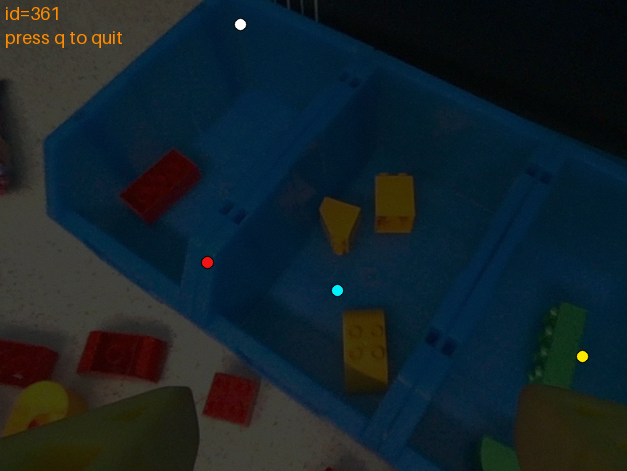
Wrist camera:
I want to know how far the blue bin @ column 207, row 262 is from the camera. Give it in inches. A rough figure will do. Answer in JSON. {"value_in": 13}
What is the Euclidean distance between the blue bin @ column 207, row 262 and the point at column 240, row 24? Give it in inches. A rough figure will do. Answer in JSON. {"value_in": 9}
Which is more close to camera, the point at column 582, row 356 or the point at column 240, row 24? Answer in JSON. {"value": "point at column 582, row 356"}
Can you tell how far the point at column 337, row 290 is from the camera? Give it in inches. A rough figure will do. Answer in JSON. {"value_in": 17}
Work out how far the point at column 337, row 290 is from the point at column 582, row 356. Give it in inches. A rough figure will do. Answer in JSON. {"value_in": 8}
